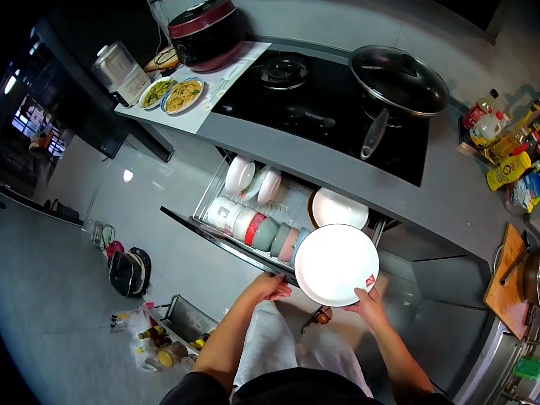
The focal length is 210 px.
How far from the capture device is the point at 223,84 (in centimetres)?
74.2

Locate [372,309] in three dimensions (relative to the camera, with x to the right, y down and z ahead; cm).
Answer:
(20.7, 22.2, 35.2)

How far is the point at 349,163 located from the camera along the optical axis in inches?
21.76

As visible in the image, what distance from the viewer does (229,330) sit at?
1.142 feet

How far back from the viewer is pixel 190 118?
2.344ft

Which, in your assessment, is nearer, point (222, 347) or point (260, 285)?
point (222, 347)

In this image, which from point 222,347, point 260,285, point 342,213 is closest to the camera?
point 222,347

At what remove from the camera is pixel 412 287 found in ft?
3.341

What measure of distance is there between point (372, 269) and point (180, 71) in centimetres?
118.6

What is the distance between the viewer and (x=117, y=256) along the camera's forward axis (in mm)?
1283

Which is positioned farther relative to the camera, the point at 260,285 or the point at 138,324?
the point at 138,324

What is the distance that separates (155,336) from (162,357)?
0.150 metres

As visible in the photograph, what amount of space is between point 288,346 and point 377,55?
3.004ft

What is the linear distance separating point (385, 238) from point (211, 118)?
1155mm

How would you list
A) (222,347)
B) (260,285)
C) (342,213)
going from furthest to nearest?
1. (342,213)
2. (260,285)
3. (222,347)

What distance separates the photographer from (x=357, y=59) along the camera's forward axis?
0.471m

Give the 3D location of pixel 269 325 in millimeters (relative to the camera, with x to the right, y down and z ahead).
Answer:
(-14, 434, 649)

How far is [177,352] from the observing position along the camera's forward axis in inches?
32.28

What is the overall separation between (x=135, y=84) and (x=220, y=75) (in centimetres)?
48.3

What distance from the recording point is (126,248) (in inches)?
57.42

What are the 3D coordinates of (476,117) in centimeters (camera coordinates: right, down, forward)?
(71.9, -32.2, 41.1)

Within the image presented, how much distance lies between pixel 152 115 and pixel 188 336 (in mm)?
1362
